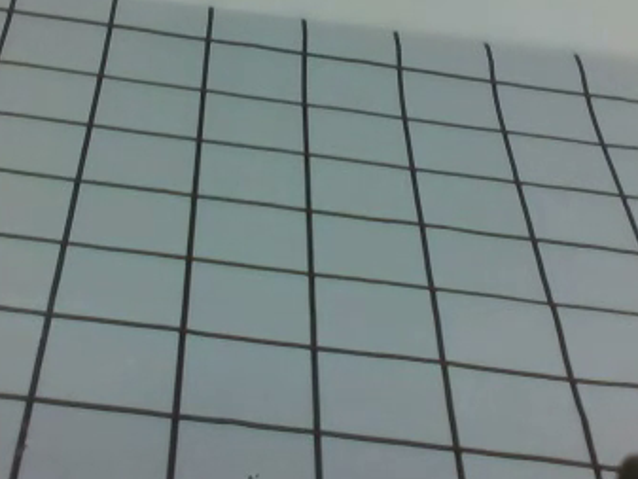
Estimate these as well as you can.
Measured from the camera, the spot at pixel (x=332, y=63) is 61.4 centimeters away.
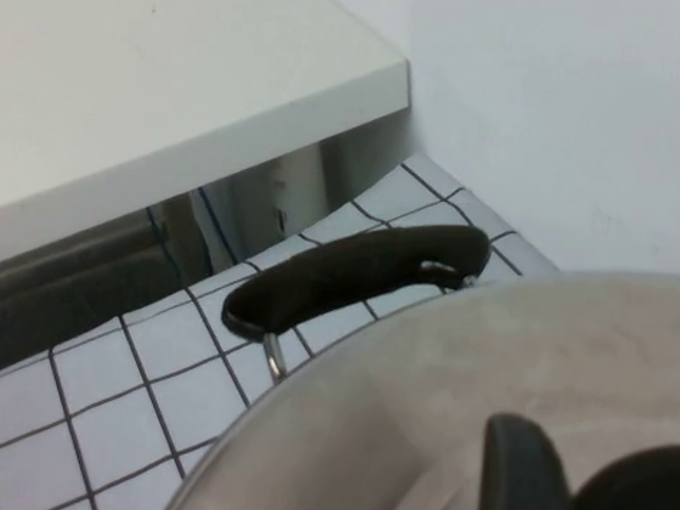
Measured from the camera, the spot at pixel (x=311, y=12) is 58.5 centimeters away.
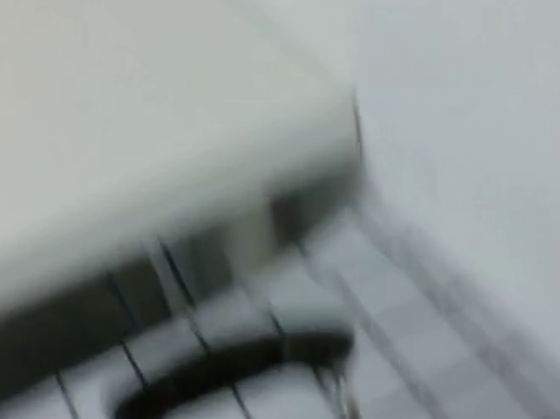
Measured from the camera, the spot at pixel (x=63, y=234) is 55.6 centimeters away.
